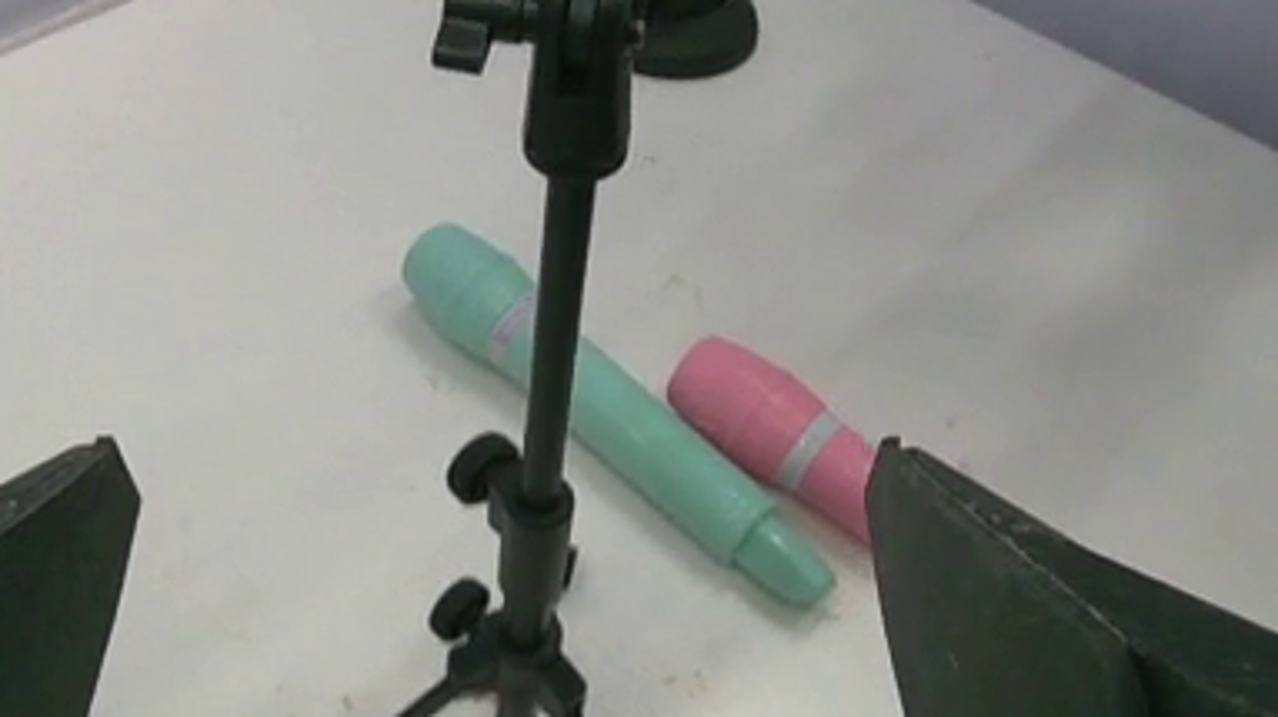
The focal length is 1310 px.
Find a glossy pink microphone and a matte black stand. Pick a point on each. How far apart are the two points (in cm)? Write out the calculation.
Glossy pink microphone: at (749, 401), depth ≈ 53.5 cm
Matte black stand: at (512, 665), depth ≈ 38.3 cm
Gap in the image plane ≈ 11.4 cm
Depth gap = 53.5 - 38.3 = 15.2 cm
Distance = √(gap in the image plane² + depth gap²) = √(11.4² + 15.2²) = 19.0 cm
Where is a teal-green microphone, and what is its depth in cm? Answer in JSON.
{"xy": [472, 291], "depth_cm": 57.1}
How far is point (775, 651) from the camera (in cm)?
50.0
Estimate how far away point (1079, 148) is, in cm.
73.9
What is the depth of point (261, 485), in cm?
53.8
